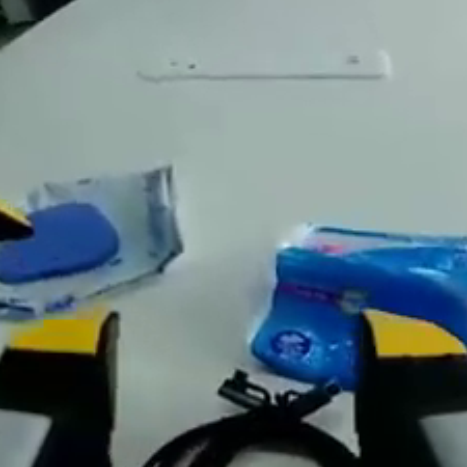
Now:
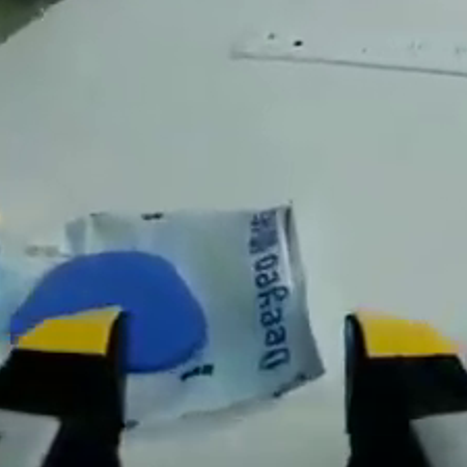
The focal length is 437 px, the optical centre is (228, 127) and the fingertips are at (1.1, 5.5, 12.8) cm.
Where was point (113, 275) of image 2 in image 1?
[59, 218]
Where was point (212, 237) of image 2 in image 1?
[123, 188]
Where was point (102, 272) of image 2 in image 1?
[52, 218]
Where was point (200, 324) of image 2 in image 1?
[114, 240]
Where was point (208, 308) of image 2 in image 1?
[120, 229]
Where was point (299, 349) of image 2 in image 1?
[170, 238]
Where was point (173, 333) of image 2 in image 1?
[97, 245]
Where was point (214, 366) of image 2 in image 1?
[122, 261]
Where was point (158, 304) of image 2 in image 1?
[86, 232]
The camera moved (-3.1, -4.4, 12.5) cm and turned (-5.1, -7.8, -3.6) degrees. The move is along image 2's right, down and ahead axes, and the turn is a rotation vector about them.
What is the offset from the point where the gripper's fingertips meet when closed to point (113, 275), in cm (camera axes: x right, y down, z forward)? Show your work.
In image 1: (59, 218)
Lens distortion: significant, but it mostly cancels in the depth
Without the rotation = (59, 218) rotated by (5.1, 7.8, 3.6) degrees = (122, 167)
Shift in y = 167 - 275 = -108 px
Pixels from centre = 167 - 127 = 40 px
Depth = (focal length * move down - pixels from centre * move ahead) / shift = (437 * (-4.4) - 40 * 12.5) / (-108) = (-1922.8 - 500) / (-108) = -2422.8 / (-108) = 22.4 cm
Right of the camera ≈ -6.3 cm
Down from the camera ≈ 8.1 cm
Offset = (right, down, depth) - fingertips = (-6.3, 8.1, 22.4) - (1.1, 5.5, 12.8) = (-7.4, 2.6, 9.6) cm
Is that point where the fingertips would close? no
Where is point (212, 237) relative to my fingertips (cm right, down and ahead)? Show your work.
In image 1: (123, 188)
Lens distortion: small
Without the rotation = (123, 188) rotated by (5.1, 7.8, 3.6) degrees = (183, 143)
Shift in y = 143 - 237 = -94 px
Pixels from centre = 143 - 127 = 16 px
Depth = (focal length * move down - pixels from centre * move ahead) / shift = (437 * (-4.4) - 16 * 12.5) / (-94) = (-1922.8 - 200) / (-94) = -2122.8 / (-94) = 22.6 cm
Right of the camera ≈ -0.8 cm
Down from the camera ≈ 5.9 cm
Offset = (right, down, depth) - fingertips = (-0.8, 5.9, 22.6) - (1.1, 5.5, 12.8) = (-1.9, 0.4, 9.8) cm
Is that point where the fingertips would close? no
